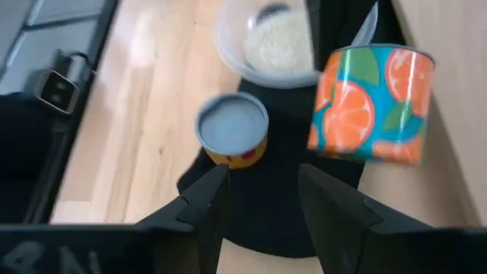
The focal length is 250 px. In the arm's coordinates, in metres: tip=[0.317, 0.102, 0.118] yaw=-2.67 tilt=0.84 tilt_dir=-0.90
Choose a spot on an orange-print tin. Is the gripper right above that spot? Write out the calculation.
Orange-print tin: pixel (376, 79)
Spot straight below the gripper: (282, 214)
Error right in the image ≈ 0.058 m
Error up in the image ≈ 0.052 m
Image right, in the arm's axes = (cos(yaw), sin(yaw)) = (cos(-2.67), sin(-2.67)) = (-0.891, -0.454)
Image up, in the arm's axes = (-sin(yaw), cos(yaw)) = (0.454, -0.891)
Move = error right × image right + error up × image up = 0.058 × (-0.891, -0.454) + 0.052 × (0.454, -0.891) = (-0.028, -0.073) m
Target = tip + move = (0.317, 0.102) + (-0.028, -0.073) = (0.289, 0.029) m
Length of the move = √((-0.028)² + (-0.073)²) = 0.078 m
Lined up (within 0.02 m)? 0.078 ≥ 0.02, so no
